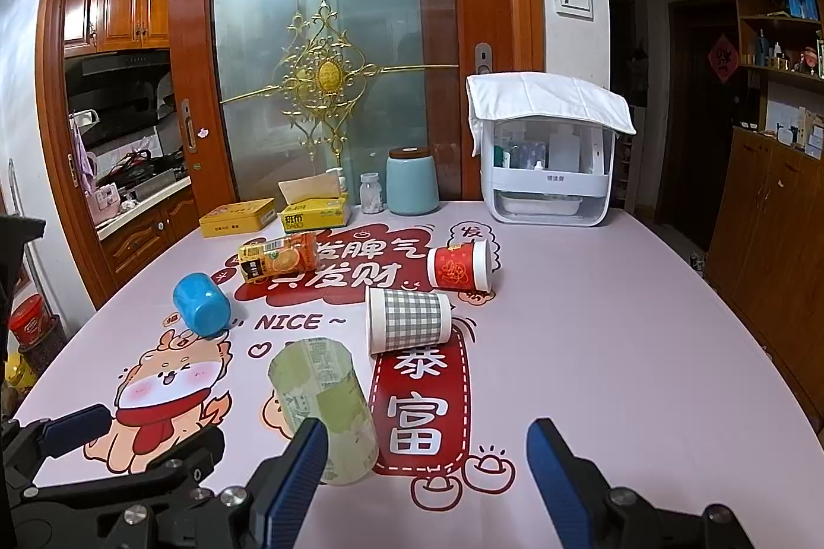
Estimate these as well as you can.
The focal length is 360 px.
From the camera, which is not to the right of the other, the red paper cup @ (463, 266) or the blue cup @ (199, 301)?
the blue cup
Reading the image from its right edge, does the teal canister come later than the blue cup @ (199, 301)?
no
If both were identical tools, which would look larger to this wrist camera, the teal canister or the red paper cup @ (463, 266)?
the red paper cup
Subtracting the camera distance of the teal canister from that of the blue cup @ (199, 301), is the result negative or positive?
negative
